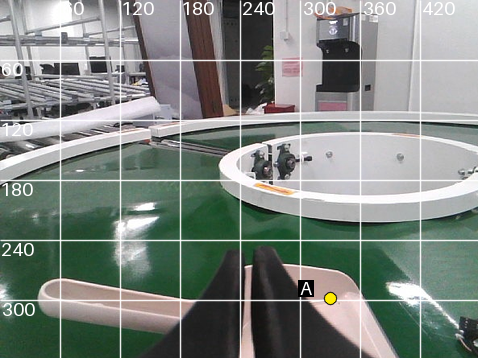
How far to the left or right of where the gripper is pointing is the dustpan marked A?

right by 95mm

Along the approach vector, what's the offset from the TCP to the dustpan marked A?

~245mm

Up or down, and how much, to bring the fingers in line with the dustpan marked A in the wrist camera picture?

down by 210mm

